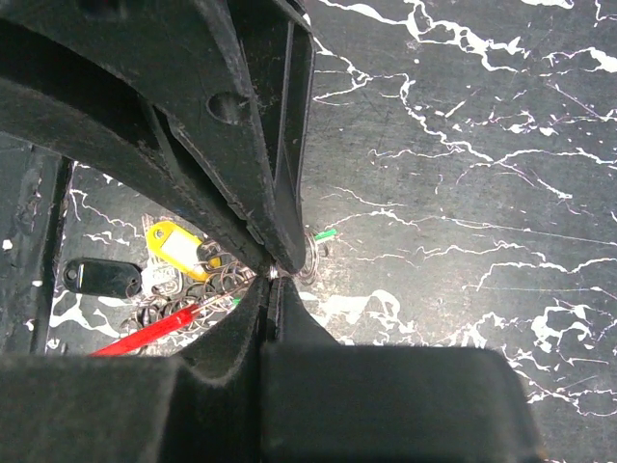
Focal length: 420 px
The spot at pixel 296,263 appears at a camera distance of 14.3 cm.
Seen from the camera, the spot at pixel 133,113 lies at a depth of 8.9 cm.
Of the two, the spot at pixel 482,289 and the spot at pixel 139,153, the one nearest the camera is the spot at pixel 139,153.
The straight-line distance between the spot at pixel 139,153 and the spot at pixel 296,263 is 6.7 cm.
